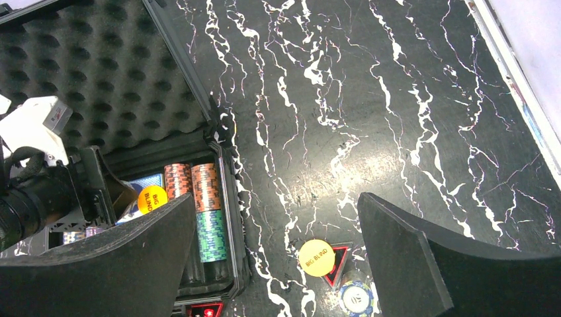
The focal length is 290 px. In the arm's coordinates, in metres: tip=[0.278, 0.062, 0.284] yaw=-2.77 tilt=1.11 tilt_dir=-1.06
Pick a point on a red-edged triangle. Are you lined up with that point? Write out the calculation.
Red-edged triangle: pixel (341, 247)
Where the gripper would land, going straight down: (325, 212)
Error right in the image ~ 0.020 m
Error up in the image ~ -0.048 m
Image right, in the arm's axes = (cos(yaw), sin(yaw)) = (cos(-2.77), sin(-2.77)) = (-0.932, -0.363)
Image up, in the arm's axes = (-sin(yaw), cos(yaw)) = (0.363, -0.932)
Move = error right * image right + error up * image up = 0.020 * (-0.932, -0.363) + (-0.048) * (0.363, -0.932) = (-0.036, 0.037) m
New position = tip + move = (0.278, 0.062) + (-0.036, 0.037) = (0.242, 0.099) m
Distance to move = sqrt((-0.036)**2 + 0.037**2) = 0.052 m
Lined up (within 0.02 m)? 0.052 >= 0.02, so no
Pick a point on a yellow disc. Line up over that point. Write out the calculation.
Yellow disc: pixel (316, 255)
Where the gripper would land, going straight down: (325, 212)
Error right in the image ~ -0.014 m
Error up in the image ~ -0.058 m
Image right, in the arm's axes = (cos(yaw), sin(yaw)) = (cos(-2.77), sin(-2.77)) = (-0.932, -0.363)
Image up, in the arm's axes = (-sin(yaw), cos(yaw)) = (0.363, -0.932)
Move = error right * image right + error up * image up = -0.014 * (-0.932, -0.363) + (-0.058) * (0.363, -0.932) = (-0.008, 0.059) m
New position = tip + move = (0.278, 0.062) + (-0.008, 0.059) = (0.270, 0.121) m
Distance to move = sqrt((-0.008)**2 + 0.059**2) = 0.060 m
Lined up already (within 0.02 m)? 0.060 >= 0.02, so no
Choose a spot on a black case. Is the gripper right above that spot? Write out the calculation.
Black case: pixel (98, 85)
Where the gripper would land, going straight down: (325, 212)
Error right in the image ~ -0.282 m
Error up in the image ~ 0.170 m
Image right, in the arm's axes = (cos(yaw), sin(yaw)) = (cos(-2.77), sin(-2.77)) = (-0.932, -0.363)
Image up, in the arm's axes = (-sin(yaw), cos(yaw)) = (0.363, -0.932)
Move = error right * image right + error up * image up = -0.282 * (-0.932, -0.363) + 0.170 * (0.363, -0.932) = (0.325, -0.056) m
New position = tip + move = (0.278, 0.062) + (0.325, -0.056) = (0.603, 0.006) m
Distance to move = sqrt(0.325**2 + (-0.056)**2) = 0.330 m
Lined up (within 0.02 m)? 0.330 >= 0.02, so no
